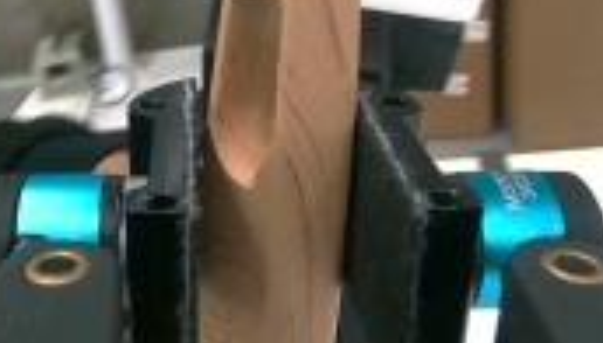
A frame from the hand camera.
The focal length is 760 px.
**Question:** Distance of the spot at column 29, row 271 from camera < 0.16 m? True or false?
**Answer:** true

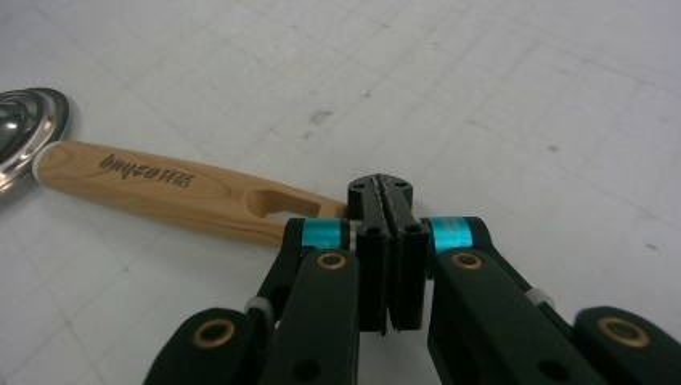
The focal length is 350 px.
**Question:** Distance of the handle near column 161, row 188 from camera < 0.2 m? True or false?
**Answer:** true

